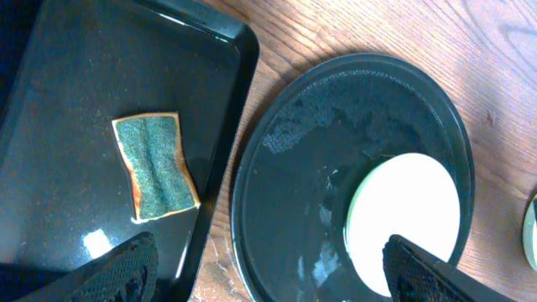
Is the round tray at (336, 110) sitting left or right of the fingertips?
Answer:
right
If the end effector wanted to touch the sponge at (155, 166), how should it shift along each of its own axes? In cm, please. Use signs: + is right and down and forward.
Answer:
-10.0, 4.6, 13.9
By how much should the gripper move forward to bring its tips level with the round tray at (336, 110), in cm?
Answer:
24.5
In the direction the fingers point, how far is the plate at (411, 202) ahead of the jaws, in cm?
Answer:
23.0
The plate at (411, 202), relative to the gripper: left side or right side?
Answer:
right
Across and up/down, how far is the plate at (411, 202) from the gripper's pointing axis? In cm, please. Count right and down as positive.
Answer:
19.3, 15.2
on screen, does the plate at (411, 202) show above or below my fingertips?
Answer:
above
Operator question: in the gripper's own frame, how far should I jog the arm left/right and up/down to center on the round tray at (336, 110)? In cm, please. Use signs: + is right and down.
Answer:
8.0, 2.7
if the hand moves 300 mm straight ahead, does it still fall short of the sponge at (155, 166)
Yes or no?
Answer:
no
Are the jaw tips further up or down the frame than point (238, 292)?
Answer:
up
